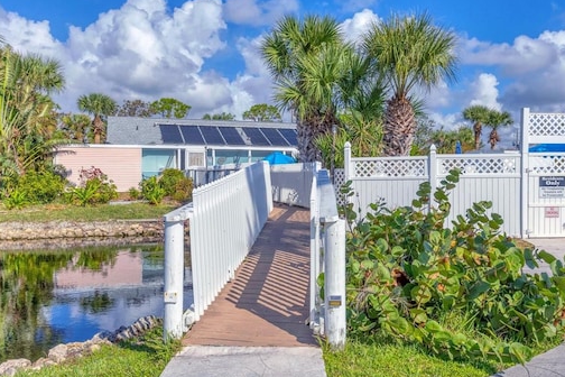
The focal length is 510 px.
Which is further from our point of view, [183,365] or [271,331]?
[271,331]

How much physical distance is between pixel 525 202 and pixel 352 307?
302 inches

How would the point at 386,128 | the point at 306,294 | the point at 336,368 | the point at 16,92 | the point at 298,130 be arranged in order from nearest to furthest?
the point at 336,368, the point at 306,294, the point at 386,128, the point at 298,130, the point at 16,92

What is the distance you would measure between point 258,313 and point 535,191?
8.02 metres

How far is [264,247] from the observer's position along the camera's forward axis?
8.52 metres

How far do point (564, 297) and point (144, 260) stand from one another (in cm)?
975

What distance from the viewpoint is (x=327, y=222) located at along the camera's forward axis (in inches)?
159

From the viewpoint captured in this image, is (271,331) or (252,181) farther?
(252,181)

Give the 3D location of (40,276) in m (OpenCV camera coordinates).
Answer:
(-4.94, 1.80, 10.66)

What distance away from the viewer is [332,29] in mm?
15207

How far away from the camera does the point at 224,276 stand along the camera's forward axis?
19.6ft

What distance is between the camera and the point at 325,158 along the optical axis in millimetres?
14612

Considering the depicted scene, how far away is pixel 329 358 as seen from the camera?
387 cm

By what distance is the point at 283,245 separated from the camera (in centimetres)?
872

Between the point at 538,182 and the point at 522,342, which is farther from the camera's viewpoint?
the point at 538,182

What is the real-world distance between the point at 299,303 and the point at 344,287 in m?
1.38

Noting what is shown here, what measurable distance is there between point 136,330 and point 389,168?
742 cm

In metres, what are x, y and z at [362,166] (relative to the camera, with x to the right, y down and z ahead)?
(1.89, -0.52, 11.99)

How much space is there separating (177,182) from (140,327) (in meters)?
15.2

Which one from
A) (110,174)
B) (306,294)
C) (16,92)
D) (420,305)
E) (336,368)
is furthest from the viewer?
(110,174)

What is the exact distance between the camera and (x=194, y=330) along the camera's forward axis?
14.9 ft

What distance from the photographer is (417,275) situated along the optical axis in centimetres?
436

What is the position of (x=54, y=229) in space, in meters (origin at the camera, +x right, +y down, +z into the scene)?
(-6.97, 1.25, 15.90)
